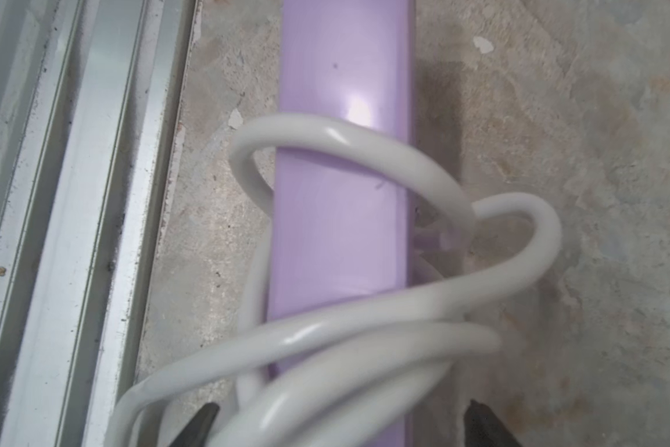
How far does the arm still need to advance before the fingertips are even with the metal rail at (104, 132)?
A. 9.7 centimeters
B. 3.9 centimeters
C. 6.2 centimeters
A. 9.7 centimeters
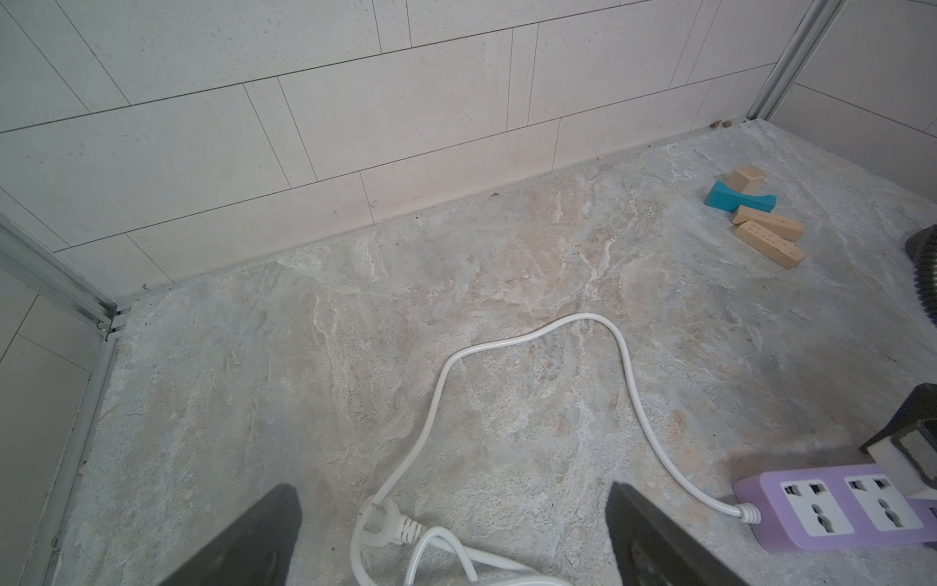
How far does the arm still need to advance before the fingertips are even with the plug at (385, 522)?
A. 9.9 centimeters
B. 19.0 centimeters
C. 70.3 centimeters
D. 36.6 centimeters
A. 9.9 centimeters
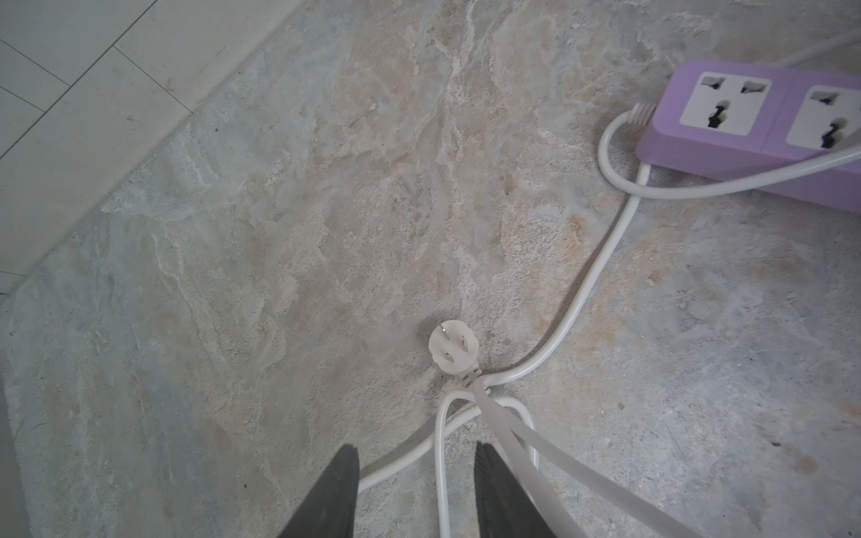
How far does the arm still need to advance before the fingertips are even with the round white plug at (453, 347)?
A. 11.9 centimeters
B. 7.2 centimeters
A. 11.9 centimeters
